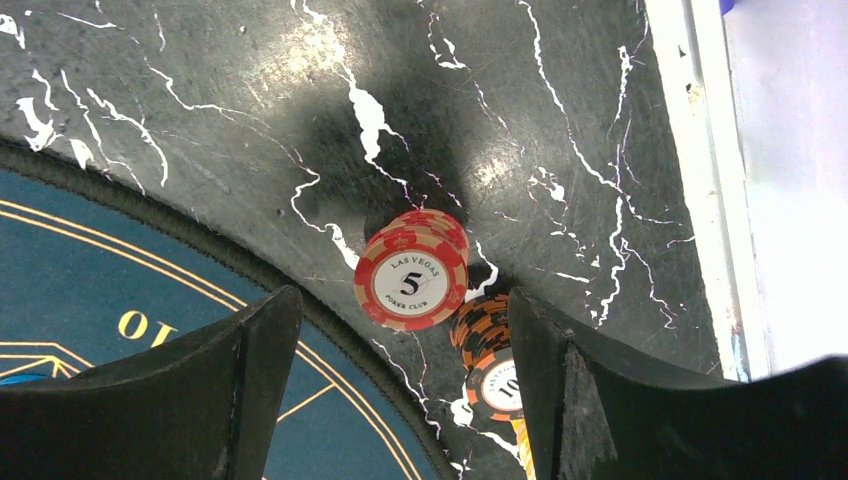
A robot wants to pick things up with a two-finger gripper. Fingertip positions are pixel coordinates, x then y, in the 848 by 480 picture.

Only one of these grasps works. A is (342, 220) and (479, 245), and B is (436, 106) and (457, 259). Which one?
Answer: A

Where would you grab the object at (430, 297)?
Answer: [[334, 255], [482, 241]]

